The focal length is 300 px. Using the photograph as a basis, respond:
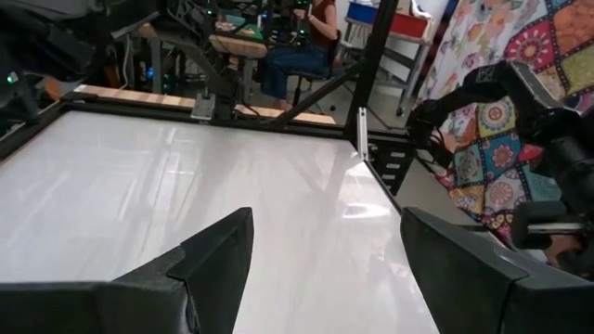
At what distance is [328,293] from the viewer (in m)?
0.419

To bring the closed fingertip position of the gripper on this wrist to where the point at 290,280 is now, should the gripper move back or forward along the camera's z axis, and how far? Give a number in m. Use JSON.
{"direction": "forward", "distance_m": 0.314}

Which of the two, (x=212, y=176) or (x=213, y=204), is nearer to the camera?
(x=213, y=204)

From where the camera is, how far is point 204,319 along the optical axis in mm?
67

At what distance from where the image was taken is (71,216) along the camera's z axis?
0.434 m

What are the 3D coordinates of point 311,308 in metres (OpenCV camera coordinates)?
(0.015, 0.181, 0.393)

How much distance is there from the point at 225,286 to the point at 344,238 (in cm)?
46.3

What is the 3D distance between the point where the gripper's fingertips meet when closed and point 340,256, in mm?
397

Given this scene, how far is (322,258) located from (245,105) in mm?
470

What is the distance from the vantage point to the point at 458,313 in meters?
0.075

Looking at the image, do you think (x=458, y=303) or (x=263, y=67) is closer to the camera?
(x=458, y=303)

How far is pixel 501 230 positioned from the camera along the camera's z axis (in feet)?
6.916

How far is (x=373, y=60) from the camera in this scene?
764 mm

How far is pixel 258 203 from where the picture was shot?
1.814 feet

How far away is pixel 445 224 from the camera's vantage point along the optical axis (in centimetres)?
8.9

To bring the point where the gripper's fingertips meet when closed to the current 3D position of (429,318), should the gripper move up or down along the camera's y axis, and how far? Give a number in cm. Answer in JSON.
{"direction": "down", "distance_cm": 19.0}

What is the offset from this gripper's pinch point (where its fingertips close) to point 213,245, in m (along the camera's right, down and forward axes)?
(-0.032, 0.000, -0.034)

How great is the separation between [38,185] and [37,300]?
579 millimetres

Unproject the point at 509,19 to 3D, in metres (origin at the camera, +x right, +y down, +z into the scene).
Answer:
(1.539, -1.103, 2.185)

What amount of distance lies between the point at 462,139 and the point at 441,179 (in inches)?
15.56

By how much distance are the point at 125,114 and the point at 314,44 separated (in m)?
1.878

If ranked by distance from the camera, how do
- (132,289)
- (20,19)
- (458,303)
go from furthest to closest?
(20,19) → (458,303) → (132,289)

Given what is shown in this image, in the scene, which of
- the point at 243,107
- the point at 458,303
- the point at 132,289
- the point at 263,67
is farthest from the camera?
the point at 263,67

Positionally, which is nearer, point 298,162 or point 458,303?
point 458,303

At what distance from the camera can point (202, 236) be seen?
0.267 ft

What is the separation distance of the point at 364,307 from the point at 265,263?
5.89 inches

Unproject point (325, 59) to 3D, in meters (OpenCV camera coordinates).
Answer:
(0.201, -0.861, 2.350)
